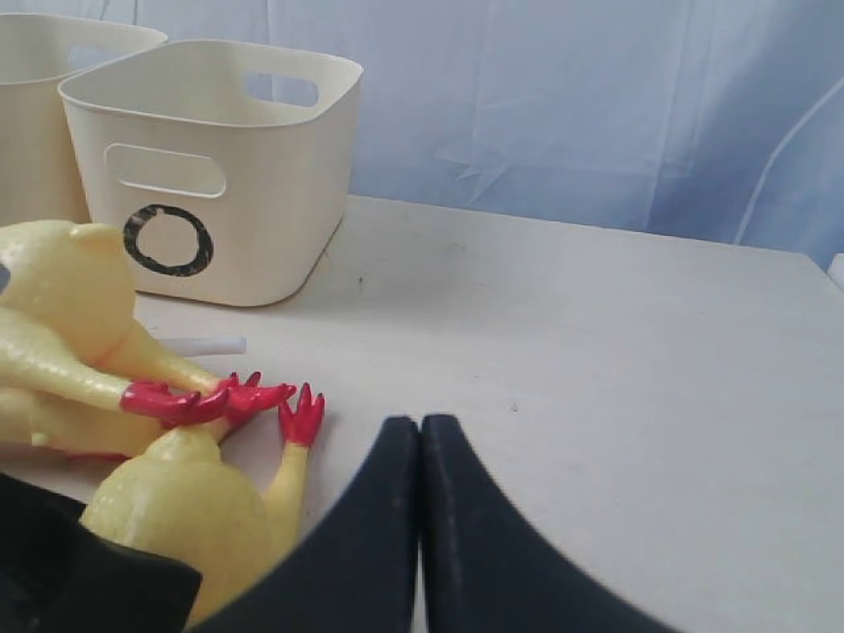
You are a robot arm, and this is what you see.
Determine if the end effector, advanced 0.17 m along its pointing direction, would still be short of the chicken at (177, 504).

no

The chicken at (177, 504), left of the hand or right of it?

left

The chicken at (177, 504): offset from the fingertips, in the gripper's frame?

left by 0.087 m / down by 0.086 m / forward by 0.097 m

